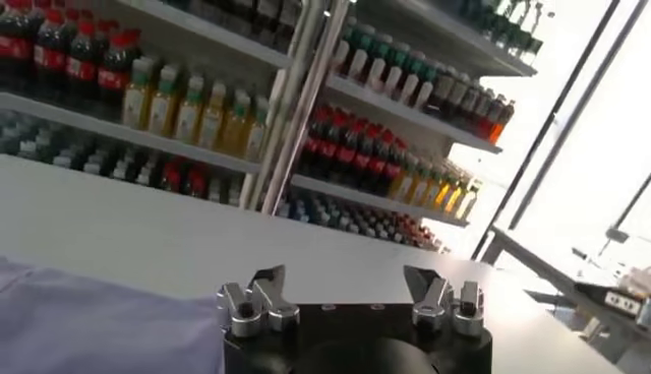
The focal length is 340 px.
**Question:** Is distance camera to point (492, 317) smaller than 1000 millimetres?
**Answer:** yes

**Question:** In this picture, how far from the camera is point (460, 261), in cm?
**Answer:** Looks like 83.5 centimetres.

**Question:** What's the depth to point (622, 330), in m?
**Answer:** Depth: 0.939 metres.

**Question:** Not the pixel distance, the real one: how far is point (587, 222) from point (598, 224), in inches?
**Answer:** Estimated: 6.0 inches.

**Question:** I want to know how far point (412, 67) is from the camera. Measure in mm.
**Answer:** Its depth is about 1244 millimetres.

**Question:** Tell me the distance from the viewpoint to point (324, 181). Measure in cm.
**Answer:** Maybe 124.1 centimetres.

